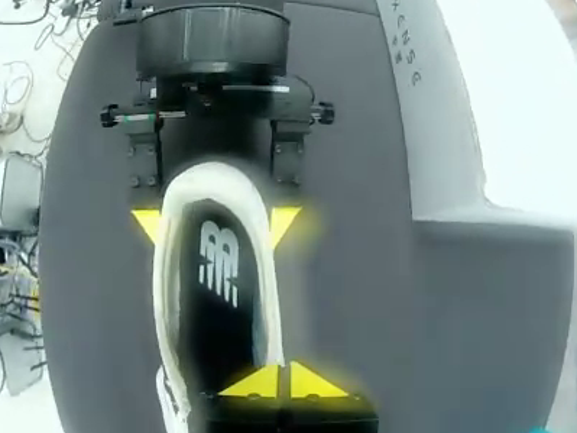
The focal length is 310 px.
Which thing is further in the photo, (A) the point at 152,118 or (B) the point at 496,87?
(B) the point at 496,87

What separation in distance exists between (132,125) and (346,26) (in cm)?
26.4

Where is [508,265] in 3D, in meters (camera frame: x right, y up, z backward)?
(0.263, -0.051, -0.294)

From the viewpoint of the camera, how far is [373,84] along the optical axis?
0.29 m

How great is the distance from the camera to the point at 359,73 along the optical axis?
293 millimetres

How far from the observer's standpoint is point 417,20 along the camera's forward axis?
238mm

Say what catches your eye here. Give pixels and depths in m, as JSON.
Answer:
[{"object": "dark insole", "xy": [221, 271], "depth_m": 0.214}]

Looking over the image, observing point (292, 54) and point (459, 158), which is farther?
point (292, 54)

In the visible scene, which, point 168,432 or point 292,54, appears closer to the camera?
point 168,432

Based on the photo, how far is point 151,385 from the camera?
229mm

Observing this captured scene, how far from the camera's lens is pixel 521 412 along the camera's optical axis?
0.28 meters

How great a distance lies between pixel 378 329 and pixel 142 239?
0.23 m

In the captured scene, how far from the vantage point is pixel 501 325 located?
28.5 cm

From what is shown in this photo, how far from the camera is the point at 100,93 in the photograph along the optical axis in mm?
256

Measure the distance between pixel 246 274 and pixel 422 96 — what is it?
8.70 inches

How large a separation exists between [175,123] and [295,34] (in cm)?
16.0

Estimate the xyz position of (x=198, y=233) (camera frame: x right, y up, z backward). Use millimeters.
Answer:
(-64, -12, -213)

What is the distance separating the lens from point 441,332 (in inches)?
10.72
